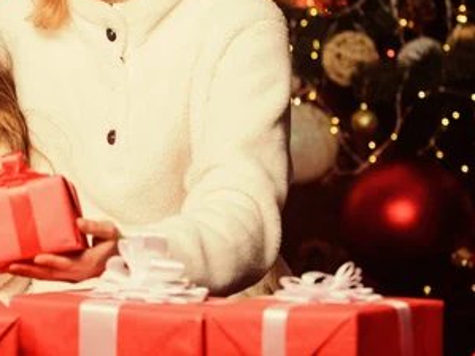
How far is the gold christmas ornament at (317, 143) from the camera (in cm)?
523.4
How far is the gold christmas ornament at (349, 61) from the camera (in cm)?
521.5
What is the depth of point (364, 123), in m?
5.191
